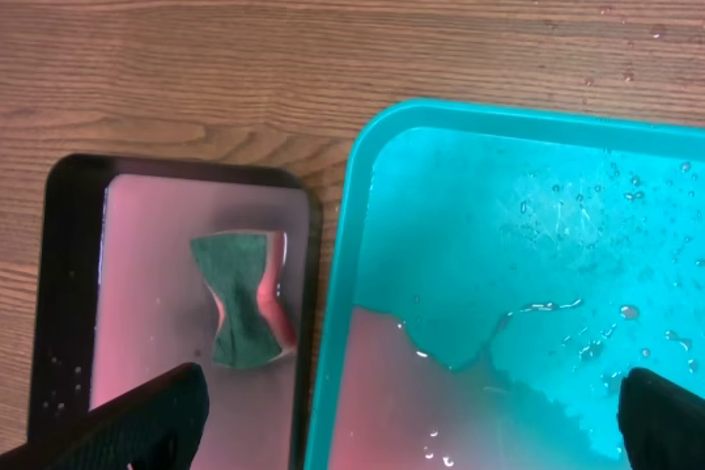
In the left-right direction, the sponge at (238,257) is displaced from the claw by 4 inches to the left.
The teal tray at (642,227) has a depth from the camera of 11 inches.
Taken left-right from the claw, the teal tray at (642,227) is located 6 inches to the right.
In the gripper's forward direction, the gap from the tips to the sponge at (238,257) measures 7 inches.
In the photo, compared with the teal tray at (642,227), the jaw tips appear lower.
